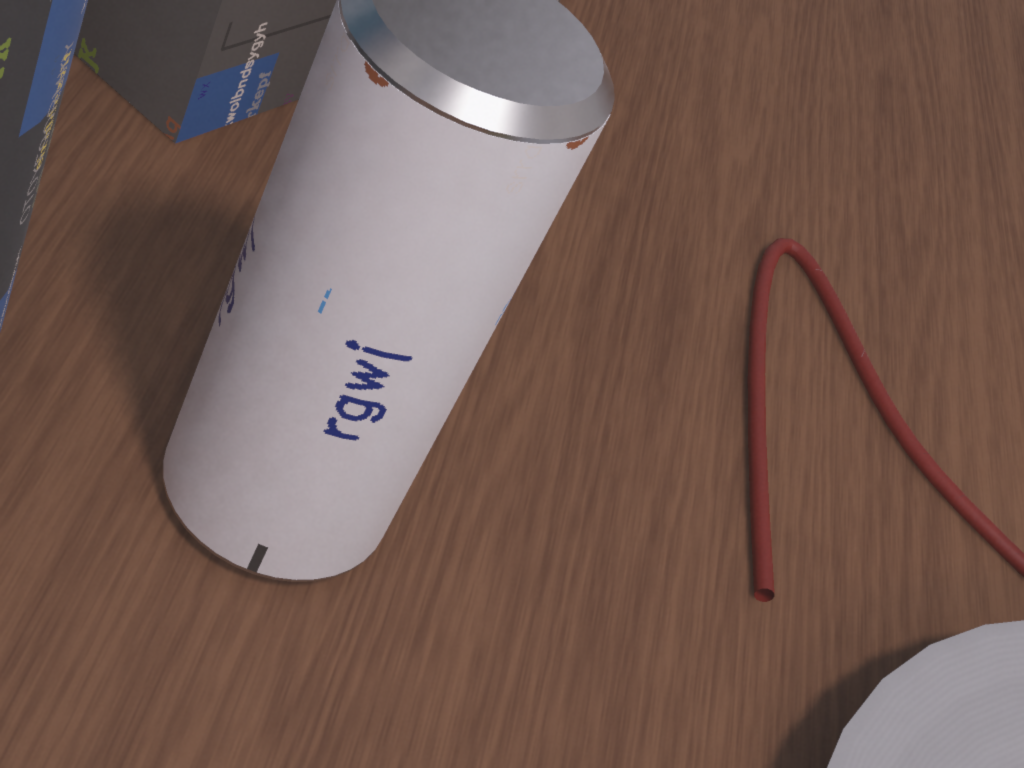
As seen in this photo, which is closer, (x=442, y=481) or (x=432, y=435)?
(x=432, y=435)

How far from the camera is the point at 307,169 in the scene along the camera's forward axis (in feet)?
0.961

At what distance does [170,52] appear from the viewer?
437 mm

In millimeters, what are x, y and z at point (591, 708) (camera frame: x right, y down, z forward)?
(18, 74, 367)

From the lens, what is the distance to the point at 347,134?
0.282 meters

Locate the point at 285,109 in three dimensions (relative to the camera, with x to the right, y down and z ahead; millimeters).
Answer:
(-68, -82, 483)

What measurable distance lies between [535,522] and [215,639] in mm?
94

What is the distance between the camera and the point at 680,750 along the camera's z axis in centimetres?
36.9

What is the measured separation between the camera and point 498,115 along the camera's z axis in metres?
0.273

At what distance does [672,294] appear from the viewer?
0.495m

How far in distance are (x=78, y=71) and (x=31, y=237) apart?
0.075 m

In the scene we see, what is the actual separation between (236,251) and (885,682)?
198mm

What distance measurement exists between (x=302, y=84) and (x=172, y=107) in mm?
51

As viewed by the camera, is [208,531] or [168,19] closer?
[208,531]

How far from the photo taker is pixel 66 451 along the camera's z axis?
359 mm

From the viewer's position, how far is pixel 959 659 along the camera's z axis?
397mm

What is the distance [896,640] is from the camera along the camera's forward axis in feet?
1.393

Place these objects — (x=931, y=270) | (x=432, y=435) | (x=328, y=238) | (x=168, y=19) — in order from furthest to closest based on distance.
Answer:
(x=931, y=270), (x=168, y=19), (x=432, y=435), (x=328, y=238)

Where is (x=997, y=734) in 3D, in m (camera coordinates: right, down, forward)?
(0.118, 0.085, 0.393)

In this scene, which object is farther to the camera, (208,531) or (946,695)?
(946,695)

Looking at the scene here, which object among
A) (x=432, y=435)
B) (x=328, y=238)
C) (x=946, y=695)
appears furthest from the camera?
(x=946, y=695)

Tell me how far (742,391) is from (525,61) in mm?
209

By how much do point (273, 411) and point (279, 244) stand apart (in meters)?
0.036
